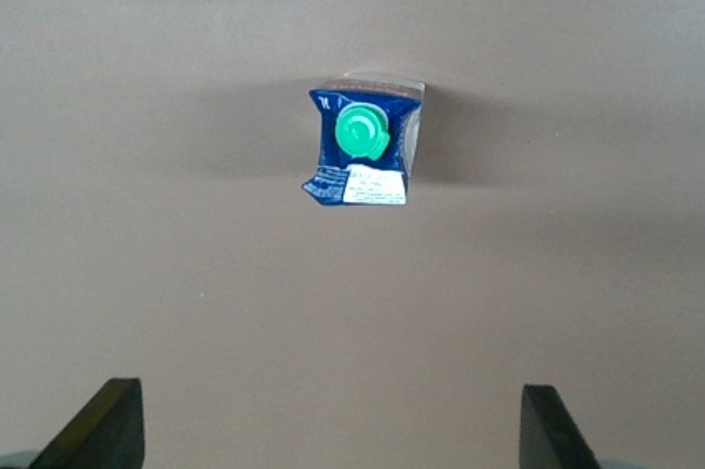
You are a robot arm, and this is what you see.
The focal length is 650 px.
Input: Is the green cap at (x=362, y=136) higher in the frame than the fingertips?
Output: yes
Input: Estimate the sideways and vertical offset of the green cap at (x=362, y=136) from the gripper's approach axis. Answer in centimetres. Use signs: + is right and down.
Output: [0.3, -6.7]
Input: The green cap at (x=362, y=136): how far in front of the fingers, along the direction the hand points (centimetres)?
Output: 23.6
